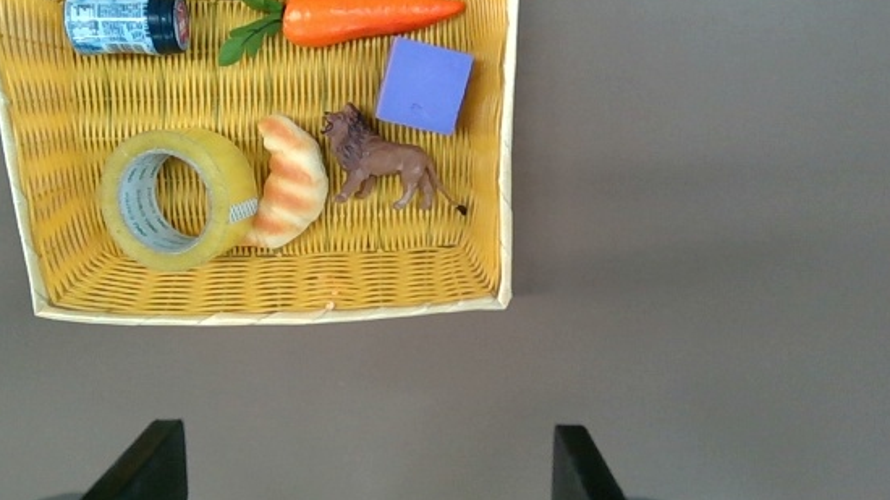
In this wrist-cam shot, is the tape on the left or the right side of the fingers?
Options: right | left

left

In this wrist-cam shot, is the yellow basket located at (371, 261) on the left or the right side of the fingers?
Options: right | left

left

What is the depth value of the yellow basket?
Options: 78.2 centimetres | 55.1 centimetres

55.1 centimetres

What's the approach distance from the fingertips to the tape?
Options: 19.1 centimetres | 10.7 centimetres | 34.1 centimetres

34.1 centimetres

